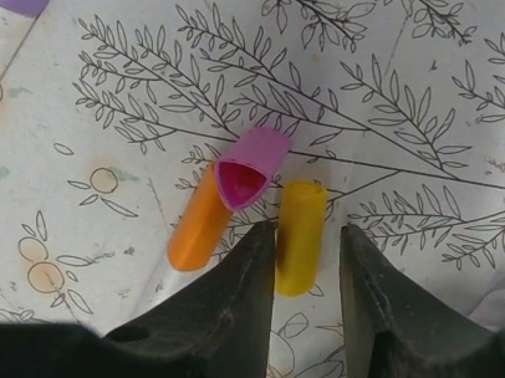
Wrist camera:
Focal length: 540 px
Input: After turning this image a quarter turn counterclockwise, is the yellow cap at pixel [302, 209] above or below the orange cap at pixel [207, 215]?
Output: Above.
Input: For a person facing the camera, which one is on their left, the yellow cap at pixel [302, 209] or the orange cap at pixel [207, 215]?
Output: The yellow cap.
